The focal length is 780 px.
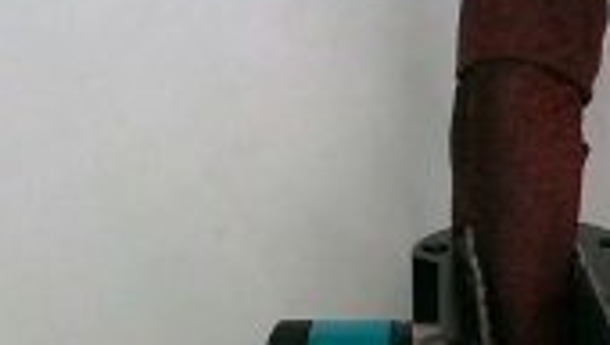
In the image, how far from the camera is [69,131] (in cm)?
15.7

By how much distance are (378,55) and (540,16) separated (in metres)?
0.055

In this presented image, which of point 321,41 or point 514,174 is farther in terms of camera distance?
point 321,41

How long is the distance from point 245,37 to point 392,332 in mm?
82

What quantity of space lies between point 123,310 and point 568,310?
83 millimetres

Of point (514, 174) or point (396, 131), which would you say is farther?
point (396, 131)

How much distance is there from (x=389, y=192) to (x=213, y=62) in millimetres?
43

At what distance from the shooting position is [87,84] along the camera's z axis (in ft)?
0.521

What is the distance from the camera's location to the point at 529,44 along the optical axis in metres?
0.091

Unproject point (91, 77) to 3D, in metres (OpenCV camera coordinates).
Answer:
(-0.039, -0.017, 0.159)

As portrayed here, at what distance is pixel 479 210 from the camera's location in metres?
0.093

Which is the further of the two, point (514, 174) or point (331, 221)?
point (331, 221)

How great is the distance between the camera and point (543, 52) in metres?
0.091

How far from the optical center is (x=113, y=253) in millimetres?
146

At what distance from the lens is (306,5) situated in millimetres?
152

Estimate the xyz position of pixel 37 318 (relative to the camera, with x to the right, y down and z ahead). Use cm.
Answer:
(-4.7, 2.6, 14.6)

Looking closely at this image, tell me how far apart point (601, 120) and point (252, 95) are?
0.206ft

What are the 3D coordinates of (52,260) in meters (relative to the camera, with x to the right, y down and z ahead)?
(-0.045, 0.016, 0.149)

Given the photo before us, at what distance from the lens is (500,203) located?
0.298 feet

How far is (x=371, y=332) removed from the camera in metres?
0.087

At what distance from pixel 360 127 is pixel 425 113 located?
0.46 inches
